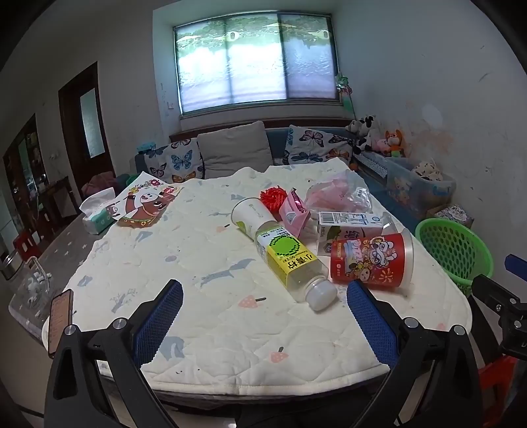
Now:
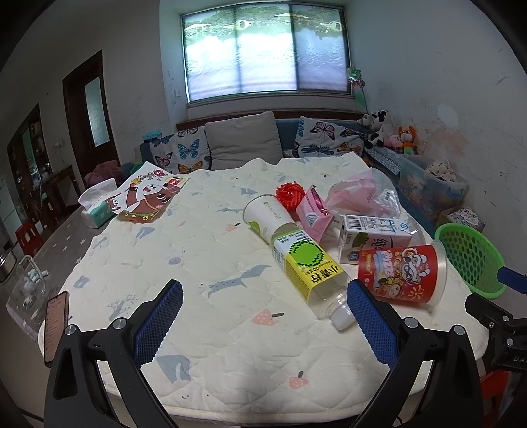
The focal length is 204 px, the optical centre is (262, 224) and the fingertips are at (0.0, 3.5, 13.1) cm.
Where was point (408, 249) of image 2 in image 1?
[377, 237]
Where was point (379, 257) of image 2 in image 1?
[349, 245]
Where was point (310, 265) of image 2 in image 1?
[288, 254]
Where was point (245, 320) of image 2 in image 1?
[232, 305]
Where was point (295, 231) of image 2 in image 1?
[275, 228]
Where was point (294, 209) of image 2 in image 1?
[277, 210]
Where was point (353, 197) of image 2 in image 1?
[327, 196]
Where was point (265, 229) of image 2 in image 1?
[250, 228]
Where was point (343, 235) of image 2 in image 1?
[319, 229]
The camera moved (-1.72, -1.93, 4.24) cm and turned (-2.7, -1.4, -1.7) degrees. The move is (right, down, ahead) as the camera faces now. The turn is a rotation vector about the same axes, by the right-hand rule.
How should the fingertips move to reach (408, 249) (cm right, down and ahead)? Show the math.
Same point in image 1: (377, 237)
Lens distortion: too large to triangulate
Depth ≈ 20.0 cm
Right of the camera ≈ 17.9 cm
Down from the camera ≈ 3.1 cm
From the fingertips = (right, down, depth) − fingertips = (17.9, 3.1, 20.0) − (0.0, 3.5, 13.1) = (17.9, -0.4, 6.9) cm
Between the fingers? no
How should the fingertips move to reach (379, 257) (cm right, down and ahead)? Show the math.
Same point in image 1: (349, 245)
Lens distortion: too large to triangulate
Depth ≈ 21.2 cm
Right of the camera ≈ 14.0 cm
Down from the camera ≈ 3.9 cm
From the fingertips = (right, down, depth) − fingertips = (14.0, 3.9, 21.2) − (0.0, 3.5, 13.1) = (14.0, 0.4, 8.1) cm
Between the fingers? no
